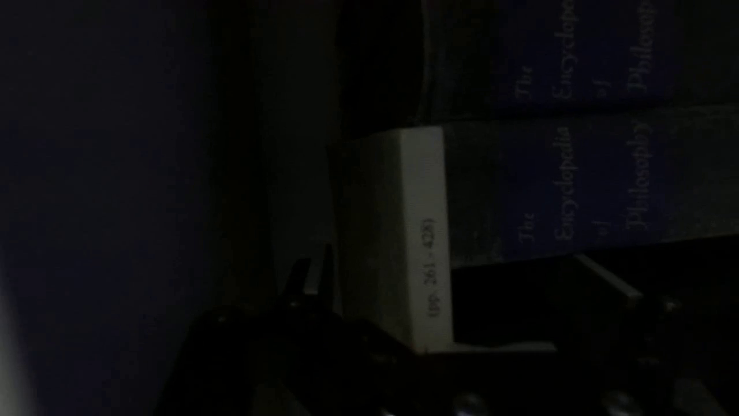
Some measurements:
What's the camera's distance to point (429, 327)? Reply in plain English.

Roughly 12 cm from the viewpoint.

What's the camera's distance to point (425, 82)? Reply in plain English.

Roughly 14 cm from the viewpoint.

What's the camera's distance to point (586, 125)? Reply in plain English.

Roughly 15 cm from the viewpoint.

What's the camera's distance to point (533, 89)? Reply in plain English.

Roughly 14 cm from the viewpoint.

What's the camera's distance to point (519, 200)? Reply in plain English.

Roughly 15 cm from the viewpoint.

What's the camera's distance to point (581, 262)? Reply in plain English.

Roughly 14 cm from the viewpoint.

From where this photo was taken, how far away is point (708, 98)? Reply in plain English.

16 cm or so.

